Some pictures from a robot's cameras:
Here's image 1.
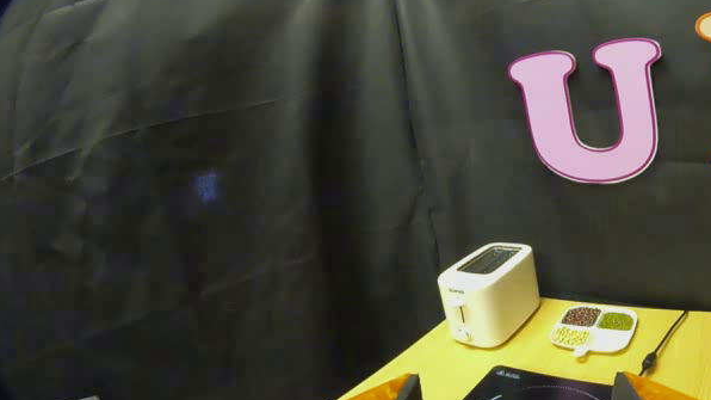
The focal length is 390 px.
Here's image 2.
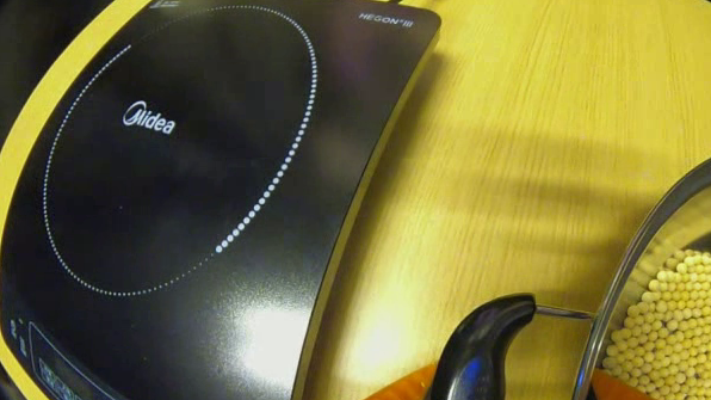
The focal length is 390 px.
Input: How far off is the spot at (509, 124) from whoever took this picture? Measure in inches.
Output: 8.5
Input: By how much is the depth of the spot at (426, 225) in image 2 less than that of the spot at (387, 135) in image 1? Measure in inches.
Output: 27.5
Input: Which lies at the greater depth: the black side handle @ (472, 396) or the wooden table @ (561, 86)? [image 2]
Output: wooden table
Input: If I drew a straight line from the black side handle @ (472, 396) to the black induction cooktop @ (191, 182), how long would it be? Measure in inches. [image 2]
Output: 6.5
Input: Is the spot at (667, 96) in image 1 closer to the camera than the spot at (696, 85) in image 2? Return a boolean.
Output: False
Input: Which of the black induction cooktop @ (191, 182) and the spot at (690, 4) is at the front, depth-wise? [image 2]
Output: black induction cooktop @ (191, 182)
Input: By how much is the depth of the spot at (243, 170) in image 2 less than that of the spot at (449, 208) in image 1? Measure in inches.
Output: 27.3
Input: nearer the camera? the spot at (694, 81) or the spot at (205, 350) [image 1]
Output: spot at (694, 81)
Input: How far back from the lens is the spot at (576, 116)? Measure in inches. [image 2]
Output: 8.3
